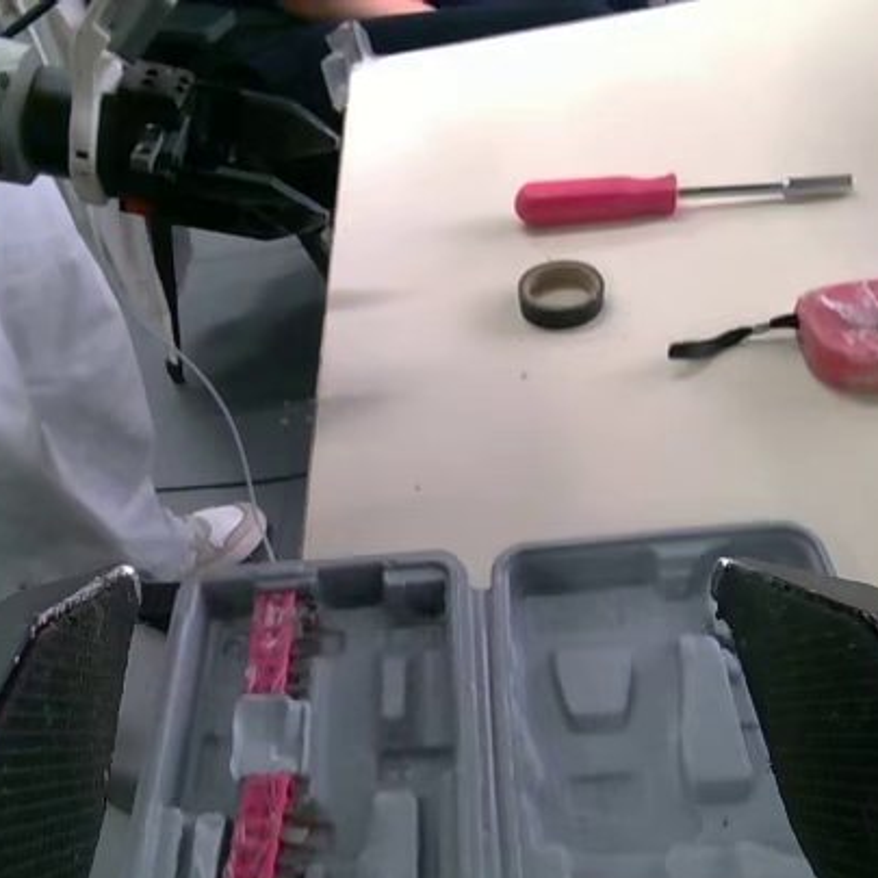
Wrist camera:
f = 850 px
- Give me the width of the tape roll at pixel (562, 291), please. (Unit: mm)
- 43 mm
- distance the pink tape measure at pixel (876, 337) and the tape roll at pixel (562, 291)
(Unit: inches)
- Roughly 6.0 in.
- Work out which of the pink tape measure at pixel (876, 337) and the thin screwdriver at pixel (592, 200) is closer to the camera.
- The pink tape measure is the nearer one.
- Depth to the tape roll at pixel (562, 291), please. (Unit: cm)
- 45.1 cm or so.
